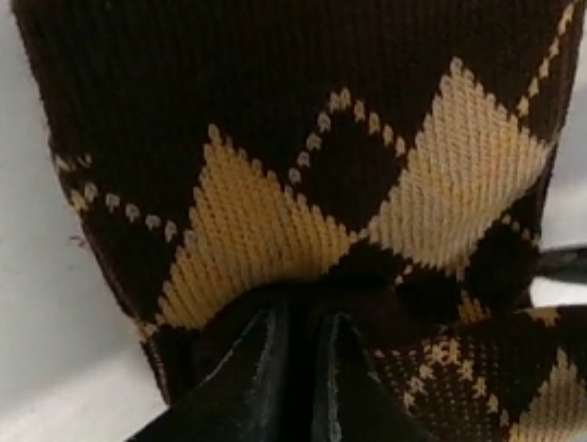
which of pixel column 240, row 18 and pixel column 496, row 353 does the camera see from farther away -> pixel column 496, row 353
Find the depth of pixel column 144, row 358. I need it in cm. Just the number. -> 15.7
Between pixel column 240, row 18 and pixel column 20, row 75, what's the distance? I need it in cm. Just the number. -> 3.6
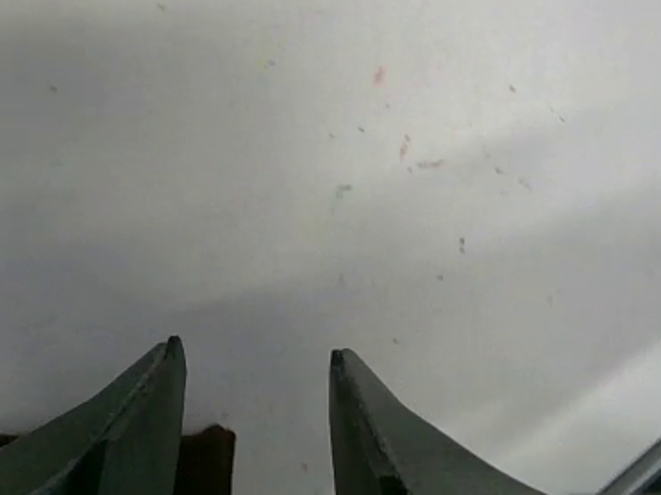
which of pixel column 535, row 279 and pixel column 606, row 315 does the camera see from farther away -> pixel column 606, row 315
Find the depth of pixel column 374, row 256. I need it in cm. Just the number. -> 24.2
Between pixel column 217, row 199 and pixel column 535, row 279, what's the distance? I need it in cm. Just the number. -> 17.2
